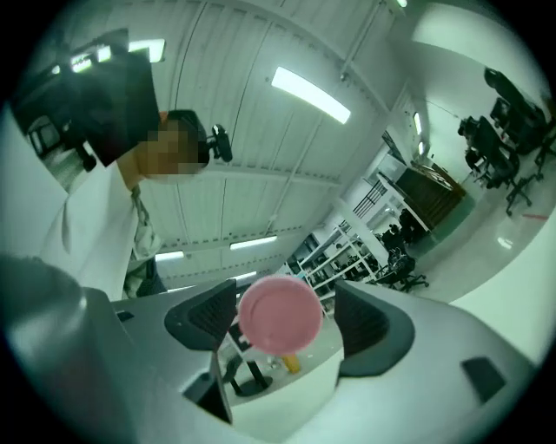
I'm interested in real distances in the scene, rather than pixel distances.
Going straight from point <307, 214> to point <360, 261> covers 76.1 inches.
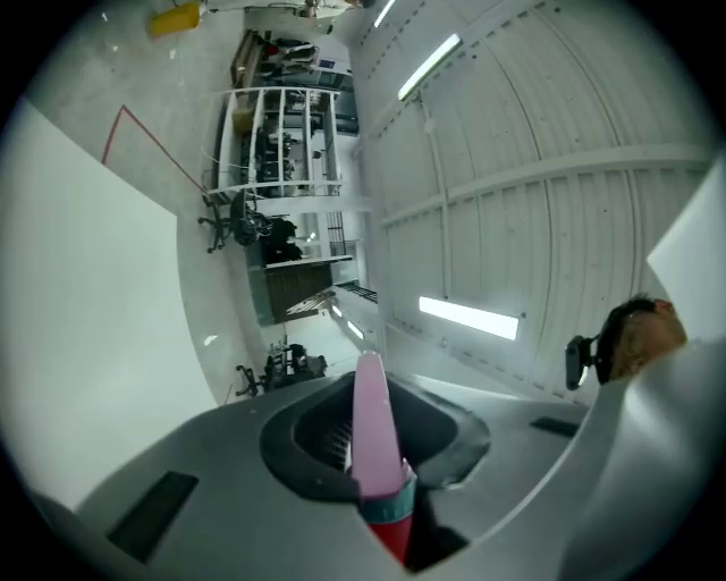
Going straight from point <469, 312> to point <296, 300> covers 187.1 inches.
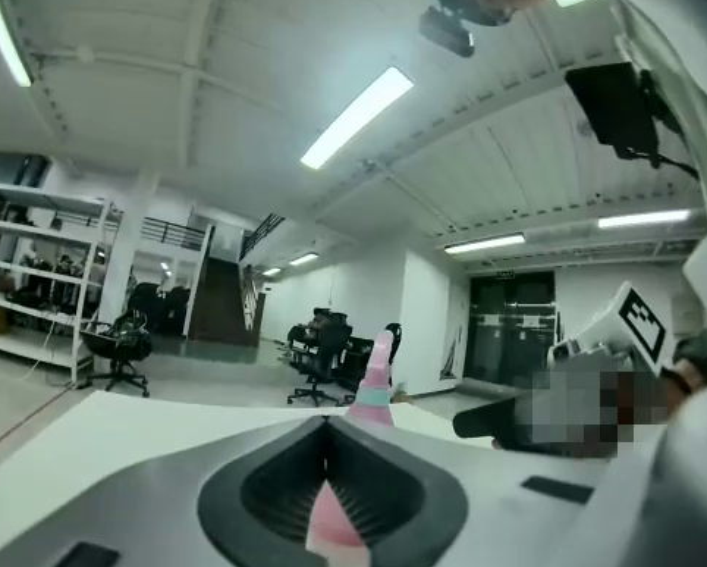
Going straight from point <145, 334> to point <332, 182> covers 108.6 inches.
